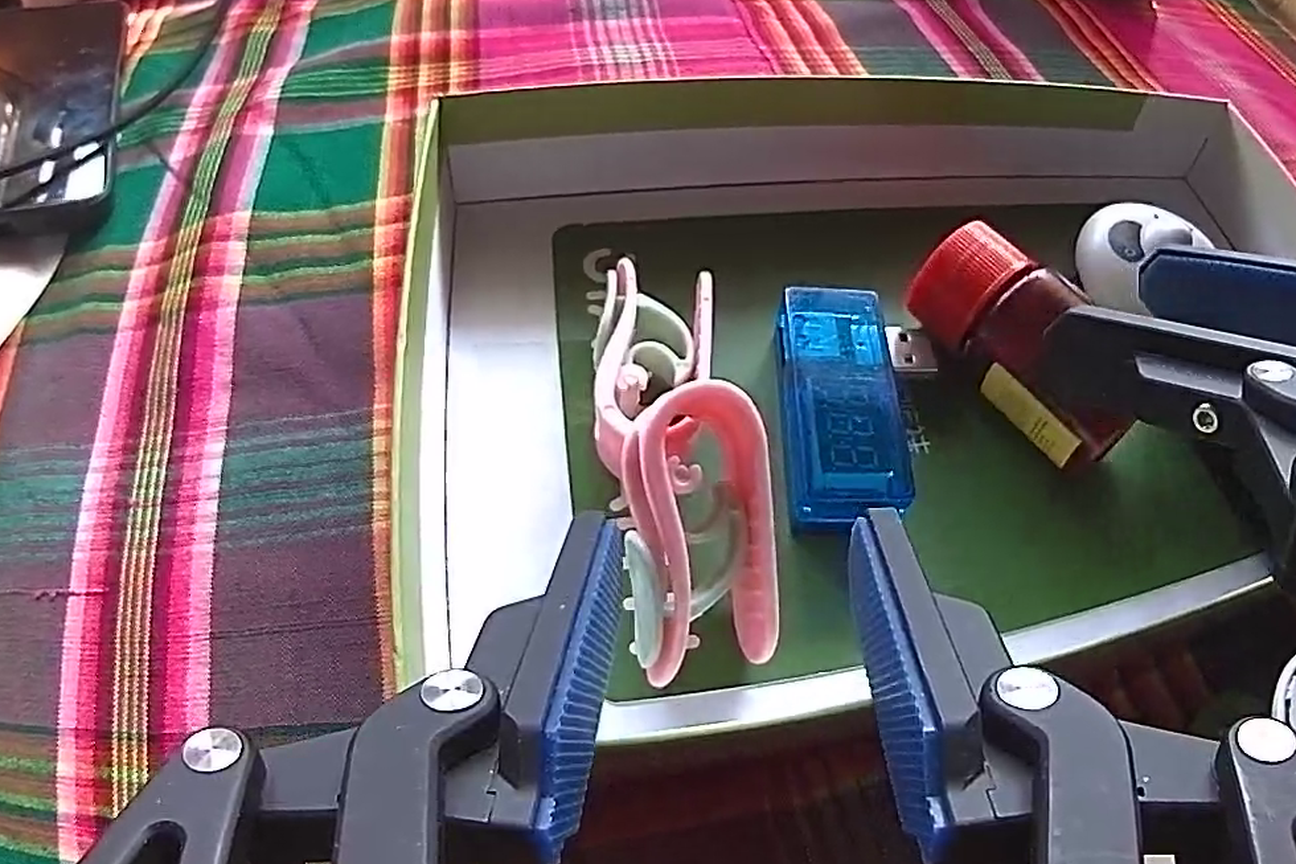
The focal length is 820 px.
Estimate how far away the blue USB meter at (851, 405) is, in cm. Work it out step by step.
True span ~ 2.4 cm
Endpoints: (780, 412), (900, 401)
Apparent span = sqrt((900 - 780)**2 + (412 - 401)**2) = 121 px
Depth = focal length * true span / apparent span = 820 * 2.4 / 121 = 16.3 cm
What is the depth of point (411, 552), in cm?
11.6
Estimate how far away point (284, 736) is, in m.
0.118
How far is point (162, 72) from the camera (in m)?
0.242
